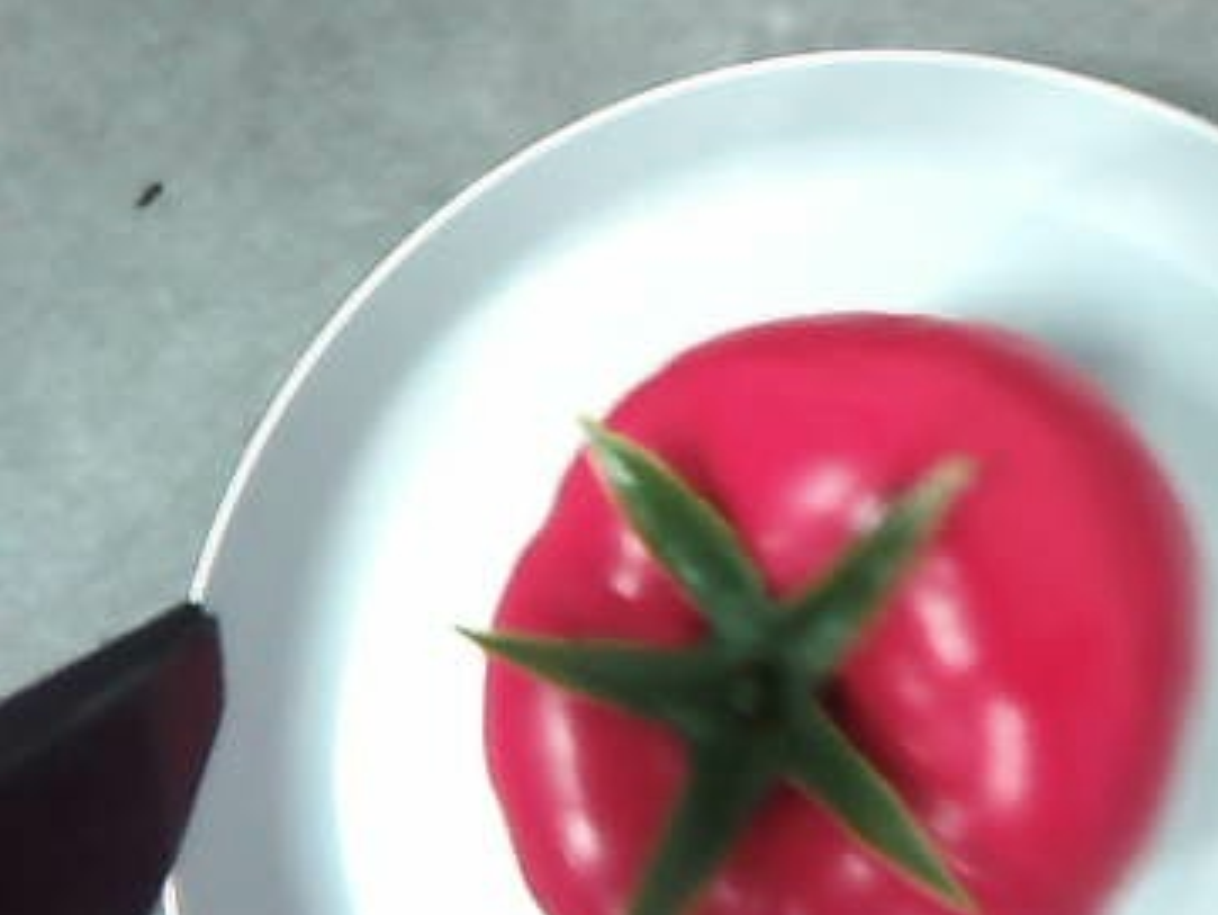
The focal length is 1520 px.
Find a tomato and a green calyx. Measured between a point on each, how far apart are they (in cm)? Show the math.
Tomato: pixel (997, 700), depth ≈ 14.3 cm
Green calyx: pixel (740, 690), depth ≈ 14.6 cm
Offset across the image ≈ 2.4 cm
Depth offset = 14.6 - 14.3 = 0.3 cm
Straight-line distance = sqrt(offset across the image^2 + depth offset^2) = sqrt(2.4^2 + 0.3^2) = 2.4 cm
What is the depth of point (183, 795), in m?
0.12
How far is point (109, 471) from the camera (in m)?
0.23
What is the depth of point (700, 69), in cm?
23.5
